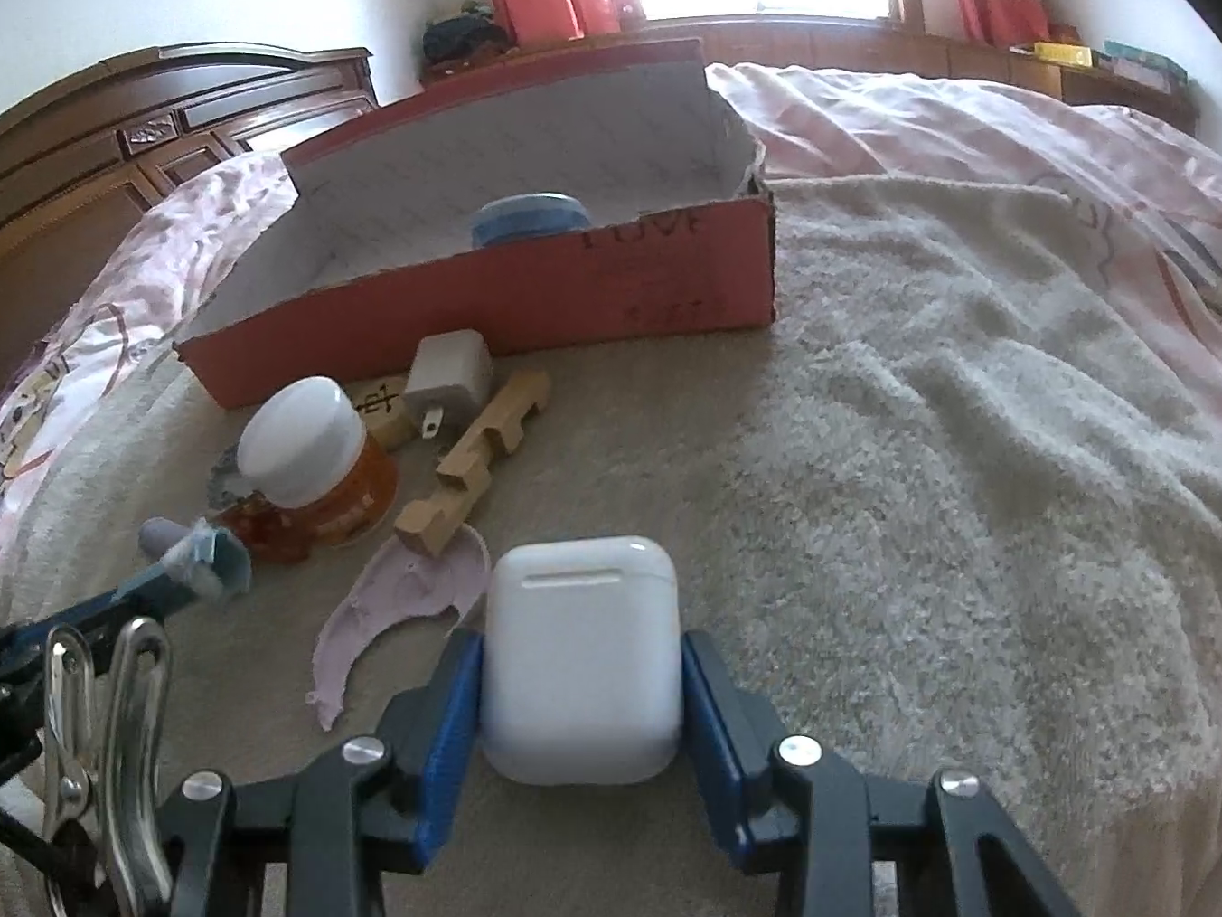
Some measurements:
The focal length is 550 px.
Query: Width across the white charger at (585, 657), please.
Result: 4.0 cm
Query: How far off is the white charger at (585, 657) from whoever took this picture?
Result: 10.7 cm
